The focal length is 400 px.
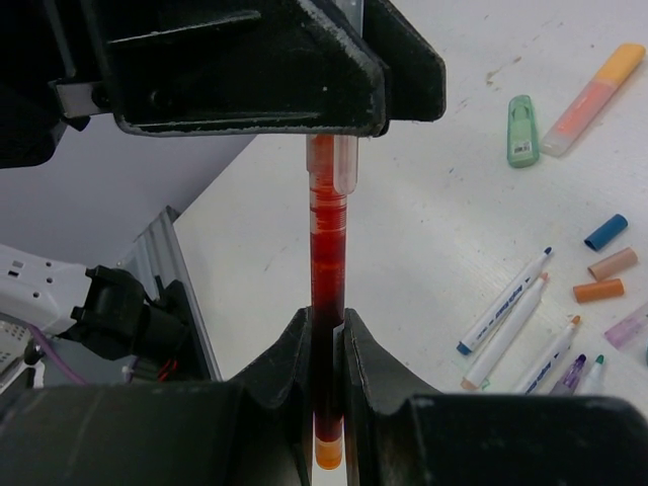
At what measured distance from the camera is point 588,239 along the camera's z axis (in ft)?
1.00

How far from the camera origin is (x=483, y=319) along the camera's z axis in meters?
0.32

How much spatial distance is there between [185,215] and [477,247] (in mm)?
513

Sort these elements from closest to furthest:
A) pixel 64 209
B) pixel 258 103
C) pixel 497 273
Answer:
pixel 258 103 → pixel 497 273 → pixel 64 209

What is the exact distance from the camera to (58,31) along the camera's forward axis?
110 millimetres

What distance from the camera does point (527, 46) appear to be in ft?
1.44

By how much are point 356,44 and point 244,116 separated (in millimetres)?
34

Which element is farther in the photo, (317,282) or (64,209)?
(64,209)

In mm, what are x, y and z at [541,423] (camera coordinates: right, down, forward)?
(17, 14, 32)

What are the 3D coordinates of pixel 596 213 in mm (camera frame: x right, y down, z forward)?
(214, -29, 318)

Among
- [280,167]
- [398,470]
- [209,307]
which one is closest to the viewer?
[398,470]

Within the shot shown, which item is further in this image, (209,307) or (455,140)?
(209,307)

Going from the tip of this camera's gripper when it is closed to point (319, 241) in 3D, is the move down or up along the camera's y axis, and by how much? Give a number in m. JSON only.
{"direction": "up", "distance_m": 0.020}

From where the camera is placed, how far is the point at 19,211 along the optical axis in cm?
61.8

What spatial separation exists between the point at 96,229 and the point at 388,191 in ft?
1.76

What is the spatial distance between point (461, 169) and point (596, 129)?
122 millimetres

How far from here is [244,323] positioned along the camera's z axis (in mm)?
487

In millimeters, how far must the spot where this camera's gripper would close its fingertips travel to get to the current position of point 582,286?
236

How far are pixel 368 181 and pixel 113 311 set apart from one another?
320 mm

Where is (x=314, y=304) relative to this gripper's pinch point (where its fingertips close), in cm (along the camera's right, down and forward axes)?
(-0.4, -0.2, -3.7)

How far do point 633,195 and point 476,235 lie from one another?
0.402ft

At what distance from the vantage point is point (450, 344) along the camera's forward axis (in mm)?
337

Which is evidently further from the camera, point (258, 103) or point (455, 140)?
point (455, 140)

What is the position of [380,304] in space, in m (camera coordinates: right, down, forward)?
(0.047, 0.054, 0.393)

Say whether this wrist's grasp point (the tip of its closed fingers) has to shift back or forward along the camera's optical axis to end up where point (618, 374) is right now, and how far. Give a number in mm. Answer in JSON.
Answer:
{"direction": "forward", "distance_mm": 115}

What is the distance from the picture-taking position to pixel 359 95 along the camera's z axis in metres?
0.07

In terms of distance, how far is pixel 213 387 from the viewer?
0.03 metres
